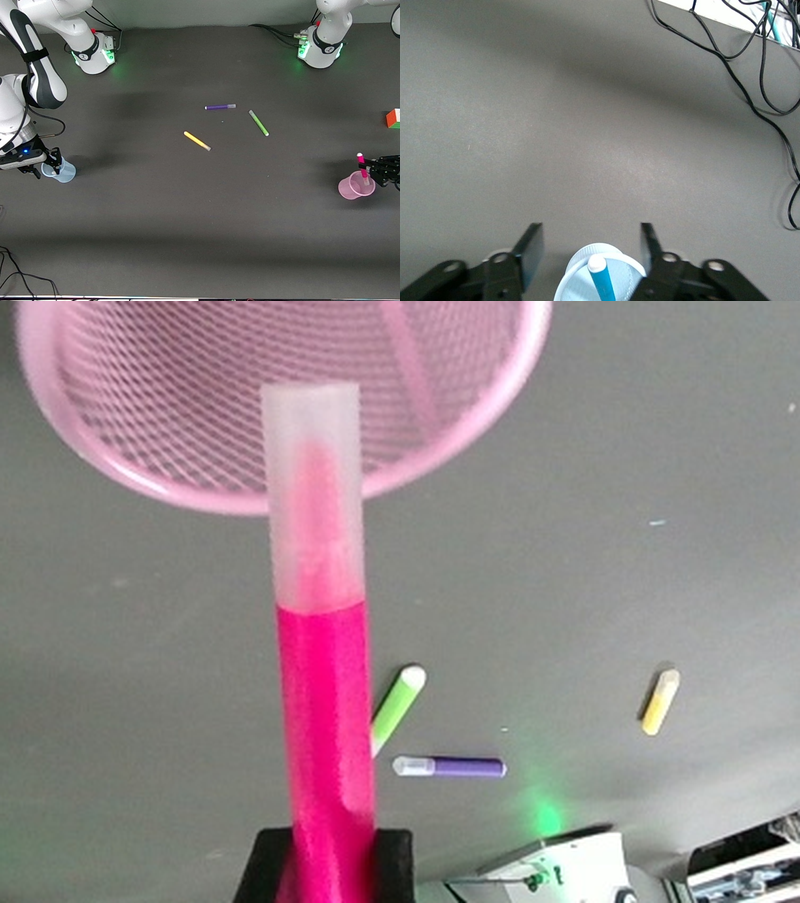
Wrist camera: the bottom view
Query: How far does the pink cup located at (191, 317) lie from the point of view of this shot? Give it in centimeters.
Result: 19.3 centimeters
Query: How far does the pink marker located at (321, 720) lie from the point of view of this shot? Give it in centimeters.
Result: 13.2 centimeters
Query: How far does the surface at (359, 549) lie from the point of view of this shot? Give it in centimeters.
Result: 12.5 centimeters
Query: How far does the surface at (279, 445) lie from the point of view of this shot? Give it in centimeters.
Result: 11.6 centimeters
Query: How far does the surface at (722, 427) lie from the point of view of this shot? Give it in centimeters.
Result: 36.4 centimeters
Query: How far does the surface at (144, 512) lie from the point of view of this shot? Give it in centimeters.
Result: 32.0 centimeters
